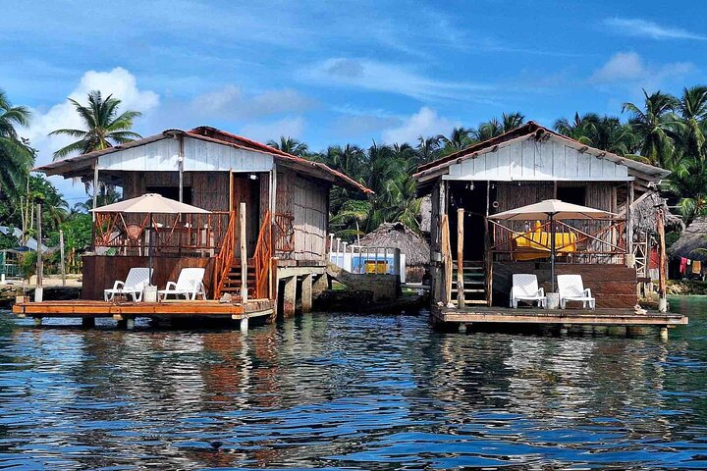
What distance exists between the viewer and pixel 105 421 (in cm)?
911

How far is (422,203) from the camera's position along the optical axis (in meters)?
45.8

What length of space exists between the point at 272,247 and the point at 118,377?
10871mm

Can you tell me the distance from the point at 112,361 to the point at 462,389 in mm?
5852

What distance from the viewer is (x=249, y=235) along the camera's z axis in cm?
2570

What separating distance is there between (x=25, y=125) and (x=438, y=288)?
113ft

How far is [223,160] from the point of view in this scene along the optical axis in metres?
22.9

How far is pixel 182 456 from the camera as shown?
7.60m

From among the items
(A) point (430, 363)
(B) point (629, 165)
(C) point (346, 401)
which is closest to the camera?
(C) point (346, 401)

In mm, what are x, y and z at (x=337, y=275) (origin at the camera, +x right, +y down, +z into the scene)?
(-526, 1292, 28625)

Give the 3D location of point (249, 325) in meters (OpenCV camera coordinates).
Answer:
(-2.52, 2.18, 21.42)

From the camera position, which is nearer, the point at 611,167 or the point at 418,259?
the point at 611,167

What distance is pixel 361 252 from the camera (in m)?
36.4

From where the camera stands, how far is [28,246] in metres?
51.4

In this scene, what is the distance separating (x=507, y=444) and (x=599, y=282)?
13.5 meters

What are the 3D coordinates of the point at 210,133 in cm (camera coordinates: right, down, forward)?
(-408, -290, 2519)

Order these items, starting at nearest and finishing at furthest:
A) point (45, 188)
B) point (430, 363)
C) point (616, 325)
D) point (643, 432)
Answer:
1. point (643, 432)
2. point (430, 363)
3. point (616, 325)
4. point (45, 188)

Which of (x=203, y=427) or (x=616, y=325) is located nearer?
(x=203, y=427)

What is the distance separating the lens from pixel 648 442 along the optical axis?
8.30m

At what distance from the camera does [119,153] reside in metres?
23.3

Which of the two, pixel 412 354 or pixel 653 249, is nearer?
pixel 412 354

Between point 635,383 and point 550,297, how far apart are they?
7.14 metres

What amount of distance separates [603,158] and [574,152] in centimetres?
72
